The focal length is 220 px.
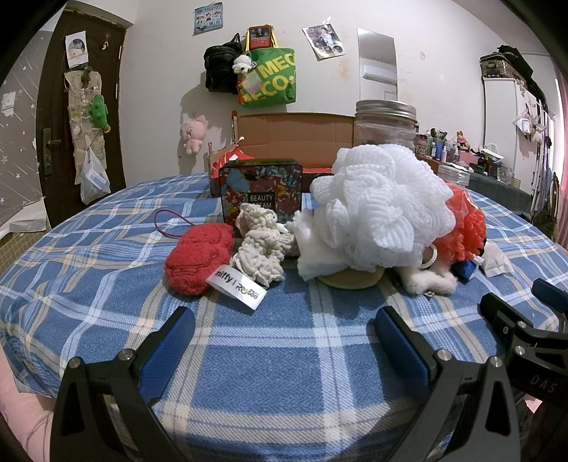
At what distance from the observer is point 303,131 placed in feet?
1.52

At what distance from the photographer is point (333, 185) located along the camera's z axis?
12.4 centimetres

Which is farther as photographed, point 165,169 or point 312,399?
point 165,169

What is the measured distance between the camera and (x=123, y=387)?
0.04m

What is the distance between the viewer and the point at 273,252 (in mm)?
141

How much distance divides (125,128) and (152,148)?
1.060 feet

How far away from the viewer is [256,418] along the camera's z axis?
2.53 inches

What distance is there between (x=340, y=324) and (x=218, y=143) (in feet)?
4.74

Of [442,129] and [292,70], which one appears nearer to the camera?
[292,70]

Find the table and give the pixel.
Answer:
(106, 270)

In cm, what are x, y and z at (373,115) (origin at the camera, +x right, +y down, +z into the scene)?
(7.1, -10.5, 14.1)

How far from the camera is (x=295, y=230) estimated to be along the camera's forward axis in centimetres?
14.5

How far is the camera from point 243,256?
126mm

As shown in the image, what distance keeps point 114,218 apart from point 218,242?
0.24 metres

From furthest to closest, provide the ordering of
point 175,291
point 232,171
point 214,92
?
point 214,92, point 232,171, point 175,291

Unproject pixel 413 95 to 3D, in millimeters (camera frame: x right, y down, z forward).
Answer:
(938, -1094, 1087)

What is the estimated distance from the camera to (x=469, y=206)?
111 millimetres

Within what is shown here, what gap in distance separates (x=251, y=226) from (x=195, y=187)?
28.6 centimetres
